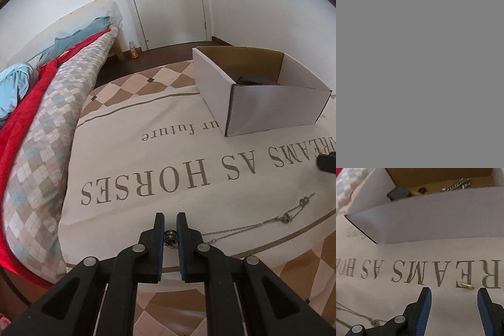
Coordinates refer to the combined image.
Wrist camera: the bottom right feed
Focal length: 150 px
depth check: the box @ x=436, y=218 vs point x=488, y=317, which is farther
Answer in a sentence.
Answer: Measured from the camera, the farther of the box @ x=436, y=218 and point x=488, y=317 is the box @ x=436, y=218.
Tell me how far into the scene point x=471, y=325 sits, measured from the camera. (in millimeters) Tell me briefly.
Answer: Looking through the camera, point x=471, y=325 is about 116 millimeters away.
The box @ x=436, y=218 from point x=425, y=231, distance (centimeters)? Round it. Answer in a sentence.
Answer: In the real scene, the box @ x=436, y=218 and point x=425, y=231 are separated by 3 centimeters, point to point.
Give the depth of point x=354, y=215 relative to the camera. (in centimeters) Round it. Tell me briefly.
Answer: The camera sees point x=354, y=215 at a depth of 15 centimeters.
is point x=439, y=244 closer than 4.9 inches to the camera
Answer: no
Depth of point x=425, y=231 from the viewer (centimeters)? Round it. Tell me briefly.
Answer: Point x=425, y=231 appears at a camera distance of 16 centimeters.
